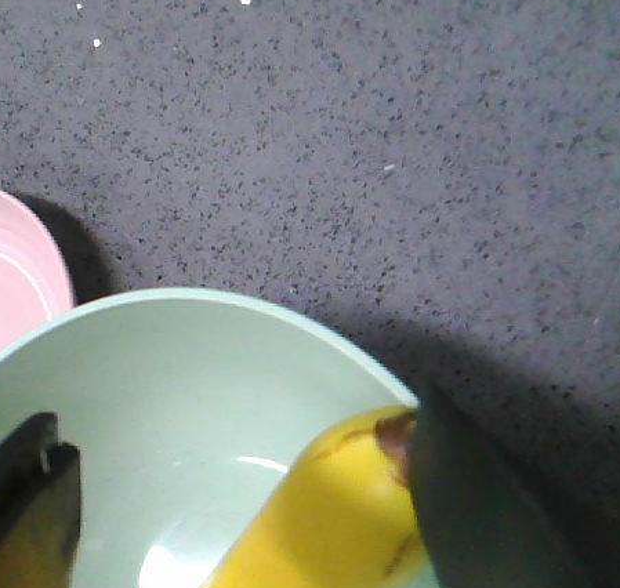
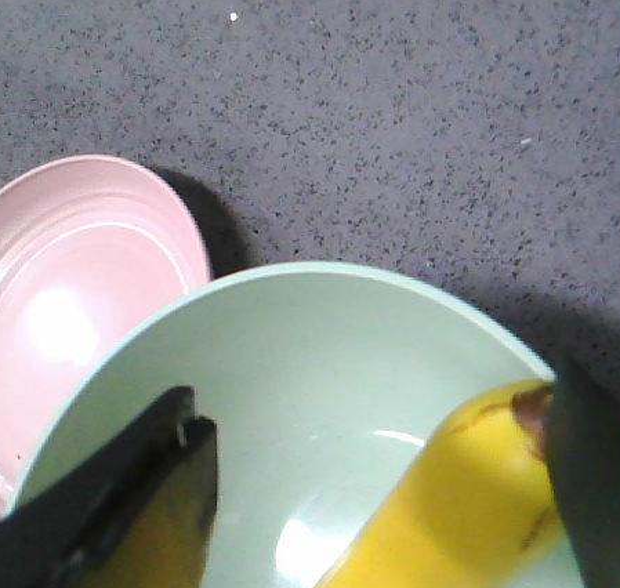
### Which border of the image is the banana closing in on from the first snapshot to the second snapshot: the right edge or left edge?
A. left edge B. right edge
B

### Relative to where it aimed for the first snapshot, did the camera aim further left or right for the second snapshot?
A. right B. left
B

